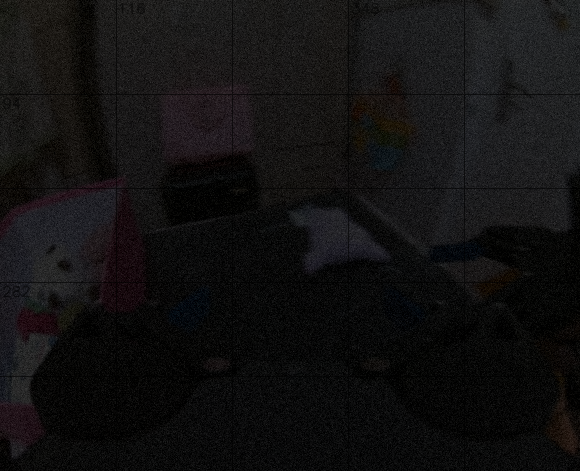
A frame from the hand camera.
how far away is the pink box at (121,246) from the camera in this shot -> Estimated at 21.4 centimeters.
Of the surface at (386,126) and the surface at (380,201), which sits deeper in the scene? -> The more distant is the surface at (380,201).
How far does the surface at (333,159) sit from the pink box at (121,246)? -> Around 118.7 centimeters.
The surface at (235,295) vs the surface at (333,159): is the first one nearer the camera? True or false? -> true
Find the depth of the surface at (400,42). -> That's 74.5 centimeters.
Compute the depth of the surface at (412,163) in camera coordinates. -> The depth is 85.1 centimeters.
